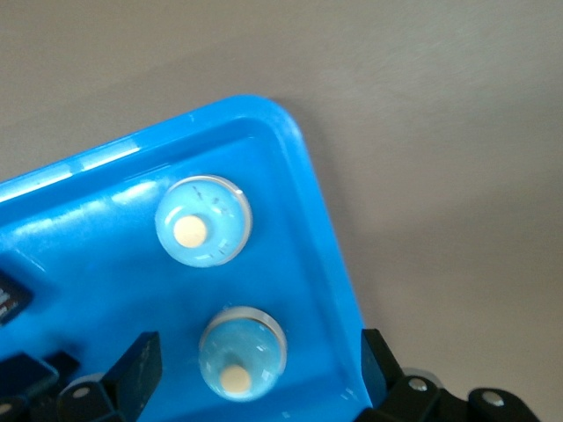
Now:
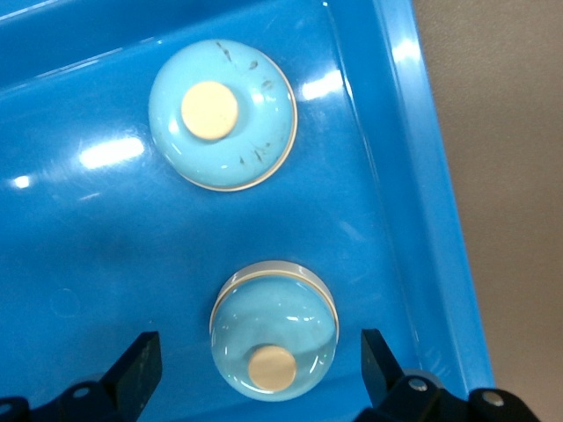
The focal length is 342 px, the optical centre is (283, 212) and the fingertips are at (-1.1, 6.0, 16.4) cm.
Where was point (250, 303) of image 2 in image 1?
[223, 337]
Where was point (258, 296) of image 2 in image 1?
[228, 332]
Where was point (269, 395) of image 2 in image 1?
[234, 397]
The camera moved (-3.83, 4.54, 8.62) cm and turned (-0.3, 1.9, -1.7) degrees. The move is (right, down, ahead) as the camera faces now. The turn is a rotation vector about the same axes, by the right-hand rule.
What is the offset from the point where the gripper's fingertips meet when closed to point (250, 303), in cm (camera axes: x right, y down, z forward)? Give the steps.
In image 1: (223, 337)
Lens distortion: small
Without the rotation = (223, 337) rotated by (0.3, -1.9, 1.7) degrees = (208, 334)
Parallax in x = 208 - 250 = -42 px
Pixels from centre = 208 - 283 = -75 px
Depth = (focal length · move right - pixels from centre · move ahead) / parallax = (342 · (-3.83) - (-75) · 8.62) / (-42) = (-1309.86 - (-646.5)) / (-42) = -663.36 / (-42) = 15.8 cm
Right of the camera = (x - centre x) · depth / focal length = (250 - 283) · 15.8 / 342 = -1.5 cm
Down from the camera = (y - centre y) · depth / focal length = (303 - 212) · 15.8 / 342 = 4.2 cm
From the fingertips = (right, down, depth) - fingertips = (-1.5, 4.2, 15.8) - (-1.1, 6.0, 16.4) = (-0.4, -1.8, -0.6) cm
Between the fingers? maybe
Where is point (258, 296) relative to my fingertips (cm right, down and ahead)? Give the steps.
In image 1: (228, 332)
Lens distortion: small
Without the rotation = (228, 332) rotated by (0.3, -1.9, 1.7) degrees = (213, 329)
Parallax in x = 213 - 258 = -45 px
Pixels from centre = 213 - 283 = -70 px
Depth = (focal length · move right - pixels from centre · move ahead) / parallax = (342 · (-3.83) - (-70) · 8.62) / (-45) = (-1309.86 - (-603.4)) / (-45) = -706.46 / (-45) = 15.7 cm
Right of the camera = (x - centre x) · depth / focal length = (258 - 283) · 15.7 / 342 = -1.1 cm
Down from the camera = (y - centre y) · depth / focal length = (296 - 212) · 15.7 / 342 = 3.9 cm
From the fingertips = (right, down, depth) - fingertips = (-1.1, 3.9, 15.7) - (-1.1, 6.0, 16.4) = (0.0, -2.1, -0.7) cm
Between the fingers? no
